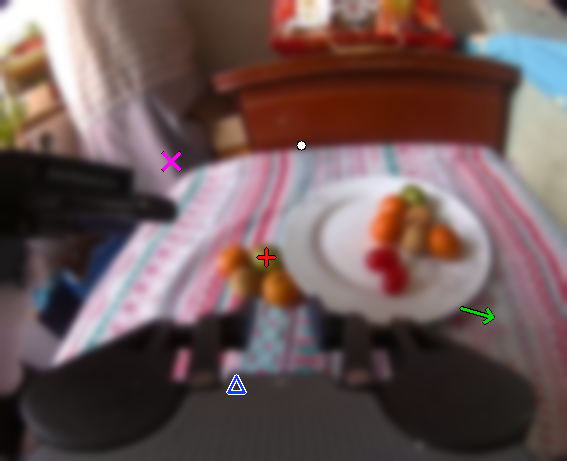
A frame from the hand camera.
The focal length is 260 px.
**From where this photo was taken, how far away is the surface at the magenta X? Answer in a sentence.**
Along the camera's viewing axis, the surface at the magenta X is 54.8 centimeters out.

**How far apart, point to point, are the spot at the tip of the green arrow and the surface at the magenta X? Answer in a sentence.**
As the crow flies, the spot at the tip of the green arrow to the surface at the magenta X is 62.1 centimeters.

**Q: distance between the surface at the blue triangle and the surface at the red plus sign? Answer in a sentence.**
The 3D distance between the surface at the blue triangle and the surface at the red plus sign comes to 18.0 centimeters.

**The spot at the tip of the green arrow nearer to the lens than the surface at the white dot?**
yes

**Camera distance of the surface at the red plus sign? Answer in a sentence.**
The image puts the surface at the red plus sign at a depth of 23.3 centimeters.

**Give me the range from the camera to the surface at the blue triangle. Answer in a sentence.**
Seen from the camera, the surface at the blue triangle lies at a depth of 5.4 centimeters.

